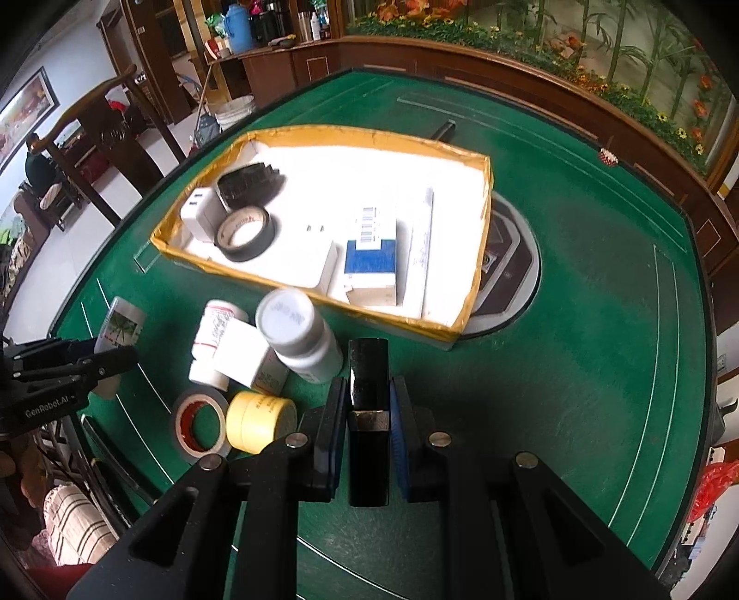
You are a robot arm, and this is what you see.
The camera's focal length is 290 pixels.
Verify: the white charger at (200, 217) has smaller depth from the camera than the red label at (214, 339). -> No.
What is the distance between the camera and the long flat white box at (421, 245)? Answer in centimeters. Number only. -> 21.8
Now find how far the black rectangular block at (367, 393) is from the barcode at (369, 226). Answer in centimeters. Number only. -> 12.8
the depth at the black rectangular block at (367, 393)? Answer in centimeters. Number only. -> 11.2
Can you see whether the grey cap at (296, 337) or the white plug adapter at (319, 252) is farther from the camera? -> white plug adapter
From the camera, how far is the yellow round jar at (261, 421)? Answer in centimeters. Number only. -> 14.3
